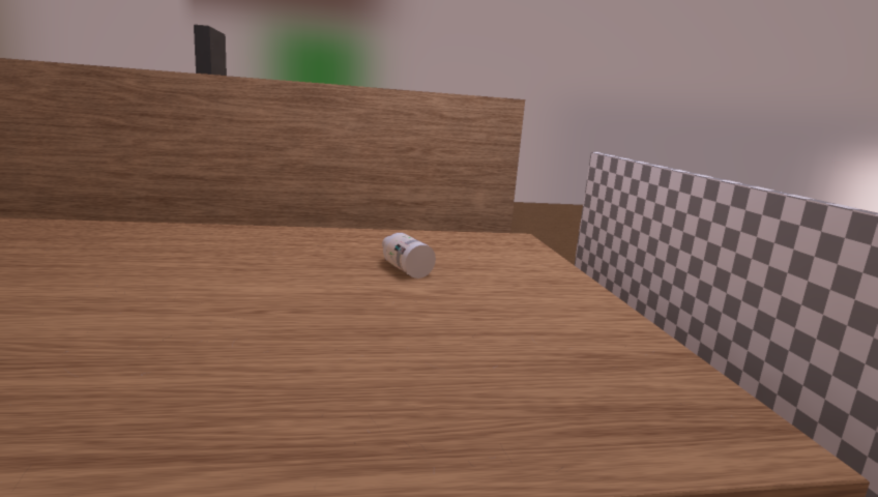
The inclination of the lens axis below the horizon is 15°.
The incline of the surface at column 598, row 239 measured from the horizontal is 90°.
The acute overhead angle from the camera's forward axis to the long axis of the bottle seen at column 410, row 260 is 33°.
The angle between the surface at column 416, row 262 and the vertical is 0°.
